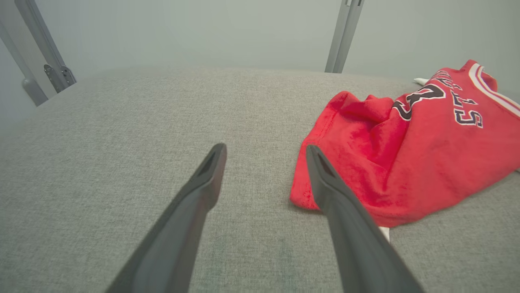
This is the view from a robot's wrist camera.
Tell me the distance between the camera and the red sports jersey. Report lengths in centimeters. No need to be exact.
Approximately 18 centimeters.
